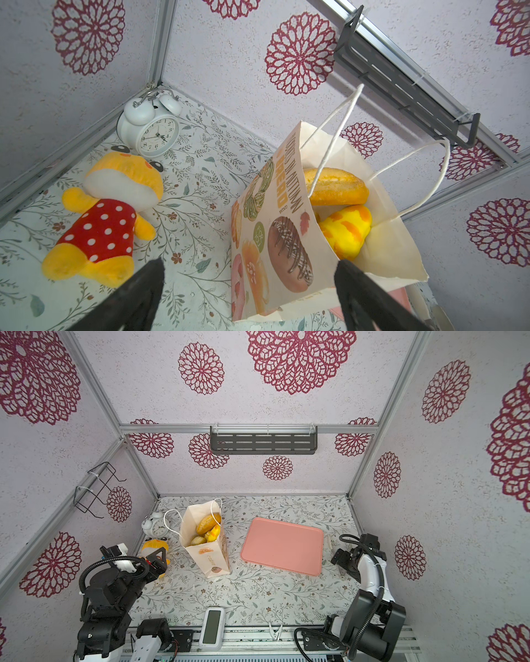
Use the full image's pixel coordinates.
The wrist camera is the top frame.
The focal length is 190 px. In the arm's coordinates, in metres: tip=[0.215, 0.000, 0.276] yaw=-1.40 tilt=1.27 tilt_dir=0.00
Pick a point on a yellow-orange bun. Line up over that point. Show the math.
Yellow-orange bun: pixel (347, 229)
Where the gripper would land: (158, 326)
Error right in the image ≈ 0.182 m
Error up in the image ≈ 0.082 m
Image right, in the arm's axes = (cos(yaw), sin(yaw)) = (cos(-1.40), sin(-1.40)) = (0.170, -0.985)
Image up, in the arm's axes = (-sin(yaw), cos(yaw)) = (0.985, 0.170)
Move = error right × image right + error up × image up = 0.182 × (0.170, -0.985) + 0.082 × (0.985, 0.170) = (0.112, -0.165) m
Target = tip + move = (0.215, 0.000) + (0.112, -0.165) = (0.327, -0.165) m
Distance to move = √(0.112² + (-0.165)²) = 0.199 m
Lined up before moving (within 0.02 m)? 0.199 ≥ 0.02, so no
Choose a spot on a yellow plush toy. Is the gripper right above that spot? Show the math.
Yellow plush toy: pixel (109, 217)
Where the gripper would land: (158, 326)
Error right in the image ≈ -0.107 m
Error up in the image ≈ 0.104 m
Image right, in the arm's axes = (cos(yaw), sin(yaw)) = (cos(-1.40), sin(-1.40)) = (0.170, -0.985)
Image up, in the arm's axes = (-sin(yaw), cos(yaw)) = (0.985, 0.170)
Move = error right × image right + error up × image up = -0.107 × (0.170, -0.985) + 0.104 × (0.985, 0.170) = (0.084, 0.123) m
Target = tip + move = (0.215, 0.000) + (0.084, 0.123) = (0.299, 0.123) m
Distance to move = √(0.084² + 0.123²) = 0.149 m
Lined up (within 0.02 m)? 0.149 ≥ 0.02, so no
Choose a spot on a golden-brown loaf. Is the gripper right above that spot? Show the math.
Golden-brown loaf: pixel (335, 186)
Where the gripper would land: (158, 326)
Error right in the image ≈ 0.172 m
Error up in the image ≈ 0.138 m
Image right, in the arm's axes = (cos(yaw), sin(yaw)) = (cos(-1.40), sin(-1.40)) = (0.170, -0.985)
Image up, in the arm's axes = (-sin(yaw), cos(yaw)) = (0.985, 0.170)
Move = error right × image right + error up × image up = 0.172 × (0.170, -0.985) + 0.138 × (0.985, 0.170) = (0.165, -0.146) m
Target = tip + move = (0.215, 0.000) + (0.165, -0.146) = (0.380, -0.146) m
Distance to move = √(0.165² + (-0.146)²) = 0.220 m
Lined up (within 0.02 m)? 0.220 ≥ 0.02, so no
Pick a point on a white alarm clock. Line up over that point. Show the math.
White alarm clock: pixel (152, 132)
Where the gripper would land: (158, 326)
Error right in the image ≈ -0.108 m
Error up in the image ≈ 0.279 m
Image right, in the arm's axes = (cos(yaw), sin(yaw)) = (cos(-1.40), sin(-1.40)) = (0.170, -0.985)
Image up, in the arm's axes = (-sin(yaw), cos(yaw)) = (0.985, 0.170)
Move = error right × image right + error up × image up = -0.108 × (0.170, -0.985) + 0.279 × (0.985, 0.170) = (0.256, 0.154) m
Target = tip + move = (0.215, 0.000) + (0.256, 0.154) = (0.471, 0.154) m
Distance to move = √(0.256² + 0.154²) = 0.299 m
Lined up before moving (within 0.02 m)? 0.299 ≥ 0.02, so no
